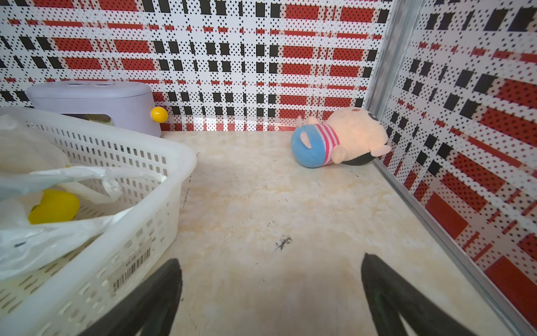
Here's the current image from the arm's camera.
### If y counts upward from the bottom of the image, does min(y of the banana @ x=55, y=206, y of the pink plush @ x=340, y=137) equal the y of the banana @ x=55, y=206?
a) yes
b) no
a

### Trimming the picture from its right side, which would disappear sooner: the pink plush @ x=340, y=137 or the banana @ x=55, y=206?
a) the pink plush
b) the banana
a

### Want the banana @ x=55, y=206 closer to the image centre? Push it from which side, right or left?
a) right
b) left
b

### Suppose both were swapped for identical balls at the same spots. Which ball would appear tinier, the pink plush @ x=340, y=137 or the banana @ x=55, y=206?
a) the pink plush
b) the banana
a

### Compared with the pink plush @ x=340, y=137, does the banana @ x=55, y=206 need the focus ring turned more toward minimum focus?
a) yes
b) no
a

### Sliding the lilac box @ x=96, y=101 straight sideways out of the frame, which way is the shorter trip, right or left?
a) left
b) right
a

